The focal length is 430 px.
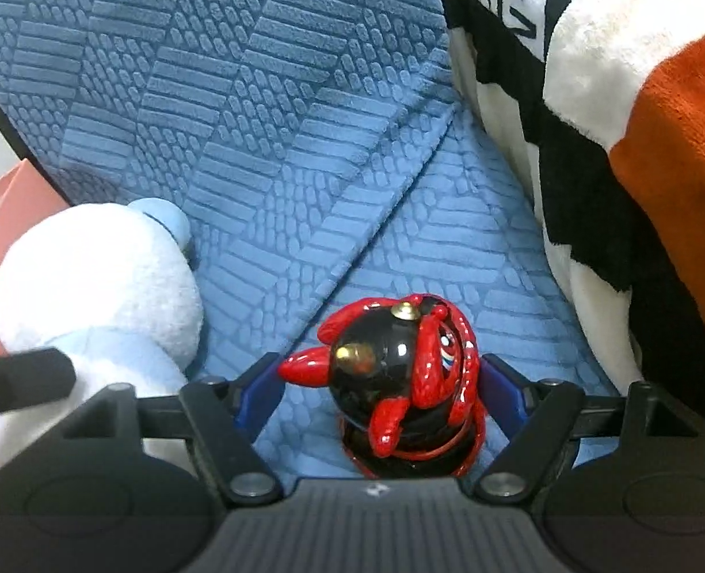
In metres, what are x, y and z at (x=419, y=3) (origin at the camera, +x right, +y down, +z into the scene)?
(0.039, -0.176, 0.222)

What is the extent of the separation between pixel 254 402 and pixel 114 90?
27.9cm

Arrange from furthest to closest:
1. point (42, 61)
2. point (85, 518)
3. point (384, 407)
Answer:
point (42, 61) > point (384, 407) > point (85, 518)

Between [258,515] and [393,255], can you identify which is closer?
[258,515]

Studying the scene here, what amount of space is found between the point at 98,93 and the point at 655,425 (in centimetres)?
36.3

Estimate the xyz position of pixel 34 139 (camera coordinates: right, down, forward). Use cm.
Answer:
(-25.8, -11.3, 25.8)

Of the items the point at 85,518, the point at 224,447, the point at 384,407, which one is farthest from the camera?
the point at 384,407

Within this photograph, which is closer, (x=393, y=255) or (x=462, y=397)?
(x=462, y=397)

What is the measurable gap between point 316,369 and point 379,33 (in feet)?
0.73

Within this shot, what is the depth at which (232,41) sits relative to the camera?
9.47 inches

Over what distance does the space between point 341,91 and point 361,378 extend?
0.735ft

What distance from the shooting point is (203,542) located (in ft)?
0.15

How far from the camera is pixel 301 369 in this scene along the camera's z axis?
0.12 meters

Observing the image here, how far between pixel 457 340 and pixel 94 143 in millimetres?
312

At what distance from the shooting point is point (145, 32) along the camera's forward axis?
232 mm

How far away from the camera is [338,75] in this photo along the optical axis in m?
0.26

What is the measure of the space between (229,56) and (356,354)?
23.3cm

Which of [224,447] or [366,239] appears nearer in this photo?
[224,447]

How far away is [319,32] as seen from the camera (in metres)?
0.24

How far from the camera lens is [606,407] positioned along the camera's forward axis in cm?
8.2

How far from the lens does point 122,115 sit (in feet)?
0.90

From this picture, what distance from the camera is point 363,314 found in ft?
0.42

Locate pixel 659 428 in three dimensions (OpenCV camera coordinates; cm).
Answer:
(6.5, 3.2, 7.1)
